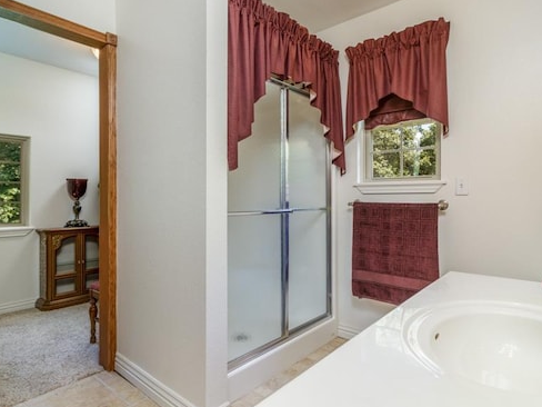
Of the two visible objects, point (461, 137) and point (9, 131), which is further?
point (9, 131)

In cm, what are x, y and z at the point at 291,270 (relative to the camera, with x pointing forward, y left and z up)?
(250, -17, -51)

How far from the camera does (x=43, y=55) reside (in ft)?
11.6

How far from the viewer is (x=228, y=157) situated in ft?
5.64

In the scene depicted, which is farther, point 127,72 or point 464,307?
point 127,72

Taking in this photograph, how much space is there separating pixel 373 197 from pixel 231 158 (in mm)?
1217

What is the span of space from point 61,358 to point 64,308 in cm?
133

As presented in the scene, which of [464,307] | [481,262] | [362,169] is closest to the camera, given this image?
[464,307]

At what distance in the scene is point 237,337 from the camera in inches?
82.8

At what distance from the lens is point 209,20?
159 cm

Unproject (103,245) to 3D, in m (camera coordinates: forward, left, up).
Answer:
(2.29, 1.10, -0.28)

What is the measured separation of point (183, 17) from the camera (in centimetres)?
171

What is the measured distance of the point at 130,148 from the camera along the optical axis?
2.13 meters

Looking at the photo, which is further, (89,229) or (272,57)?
(89,229)

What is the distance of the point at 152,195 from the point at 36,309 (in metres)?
2.67

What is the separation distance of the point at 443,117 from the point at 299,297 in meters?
1.64

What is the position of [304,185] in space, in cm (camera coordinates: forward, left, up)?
(255, -27, 14)

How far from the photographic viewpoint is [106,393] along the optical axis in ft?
6.70

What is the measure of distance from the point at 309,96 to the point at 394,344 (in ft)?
6.75

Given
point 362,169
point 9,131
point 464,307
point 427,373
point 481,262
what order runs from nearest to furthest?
point 427,373 → point 464,307 → point 481,262 → point 362,169 → point 9,131

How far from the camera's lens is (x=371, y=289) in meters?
2.35

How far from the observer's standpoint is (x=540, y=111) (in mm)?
1695

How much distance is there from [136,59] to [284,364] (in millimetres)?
2180
